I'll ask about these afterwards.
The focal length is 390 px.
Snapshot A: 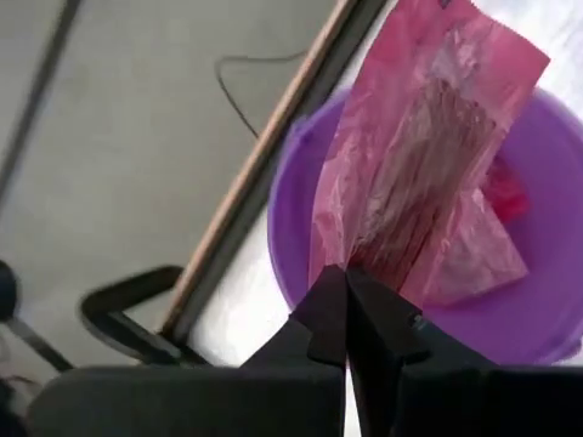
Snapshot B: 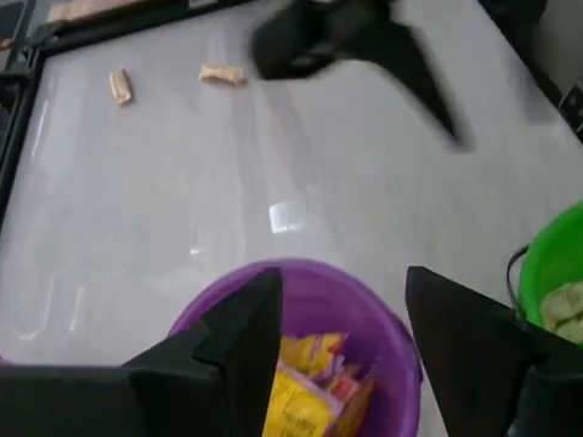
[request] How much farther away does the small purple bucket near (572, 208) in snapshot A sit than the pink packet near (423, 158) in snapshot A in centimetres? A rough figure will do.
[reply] 6
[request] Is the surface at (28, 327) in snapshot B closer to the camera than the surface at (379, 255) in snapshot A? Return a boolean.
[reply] false
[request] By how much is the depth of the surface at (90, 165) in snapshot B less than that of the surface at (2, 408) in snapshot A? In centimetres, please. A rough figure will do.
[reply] 98
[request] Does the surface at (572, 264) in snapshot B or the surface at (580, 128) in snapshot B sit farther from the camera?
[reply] surface at (580, 128) in snapshot B
